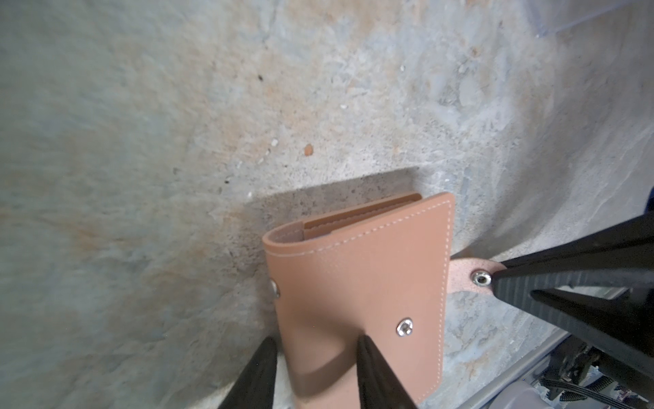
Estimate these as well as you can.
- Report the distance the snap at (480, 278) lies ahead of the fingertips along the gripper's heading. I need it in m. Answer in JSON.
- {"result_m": 0.043}
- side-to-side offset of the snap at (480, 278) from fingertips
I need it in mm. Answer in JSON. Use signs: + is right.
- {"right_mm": 99}
